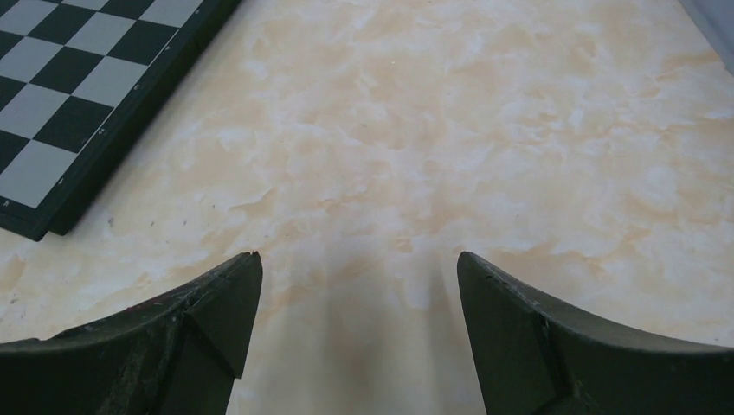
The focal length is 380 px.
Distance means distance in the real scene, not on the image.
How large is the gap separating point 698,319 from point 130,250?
0.931 ft

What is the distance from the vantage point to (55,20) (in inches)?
10.57

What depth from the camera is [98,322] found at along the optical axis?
80 millimetres

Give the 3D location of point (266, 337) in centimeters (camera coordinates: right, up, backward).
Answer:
(-4.8, -6.1, -17.8)

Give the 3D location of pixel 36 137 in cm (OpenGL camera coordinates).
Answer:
(-19.6, 4.3, -22.0)

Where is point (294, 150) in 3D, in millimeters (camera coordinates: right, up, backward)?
(-44, 36, -226)

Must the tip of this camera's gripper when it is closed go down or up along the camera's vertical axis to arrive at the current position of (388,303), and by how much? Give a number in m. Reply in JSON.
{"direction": "down", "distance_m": 0.024}

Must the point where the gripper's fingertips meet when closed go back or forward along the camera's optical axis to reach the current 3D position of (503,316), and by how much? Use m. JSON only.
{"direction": "back", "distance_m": 0.047}

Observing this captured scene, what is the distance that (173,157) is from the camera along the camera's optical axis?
23.1cm

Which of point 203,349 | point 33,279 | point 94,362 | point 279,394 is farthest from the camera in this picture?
point 33,279

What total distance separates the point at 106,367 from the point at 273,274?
0.432 ft

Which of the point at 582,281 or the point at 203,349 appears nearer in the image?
the point at 203,349

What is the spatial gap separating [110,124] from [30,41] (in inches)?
4.50

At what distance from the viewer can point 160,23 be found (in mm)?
258

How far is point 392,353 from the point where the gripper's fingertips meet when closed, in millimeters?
52

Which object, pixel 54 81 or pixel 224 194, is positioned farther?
pixel 54 81

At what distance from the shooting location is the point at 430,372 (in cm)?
16.6

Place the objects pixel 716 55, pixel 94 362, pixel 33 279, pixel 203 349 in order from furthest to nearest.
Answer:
pixel 716 55 → pixel 33 279 → pixel 203 349 → pixel 94 362

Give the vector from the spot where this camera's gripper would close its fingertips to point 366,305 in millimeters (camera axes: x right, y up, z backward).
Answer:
(4, -26, -32)

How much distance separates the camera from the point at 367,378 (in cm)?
16.6

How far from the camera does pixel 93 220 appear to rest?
0.705ft

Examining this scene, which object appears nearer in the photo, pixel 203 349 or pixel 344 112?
pixel 203 349

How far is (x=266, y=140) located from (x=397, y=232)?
0.101 metres

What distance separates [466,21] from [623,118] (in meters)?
0.123

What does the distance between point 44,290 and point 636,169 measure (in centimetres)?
32.6

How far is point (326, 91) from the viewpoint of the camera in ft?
0.804

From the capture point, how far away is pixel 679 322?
0.166 m
